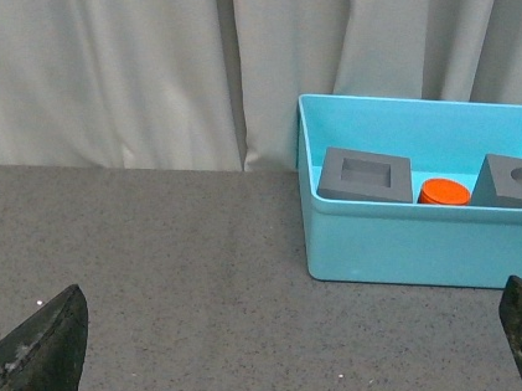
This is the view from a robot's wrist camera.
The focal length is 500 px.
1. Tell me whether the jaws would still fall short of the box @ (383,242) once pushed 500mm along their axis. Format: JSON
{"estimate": false}
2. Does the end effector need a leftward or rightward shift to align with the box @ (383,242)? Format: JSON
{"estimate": "right"}
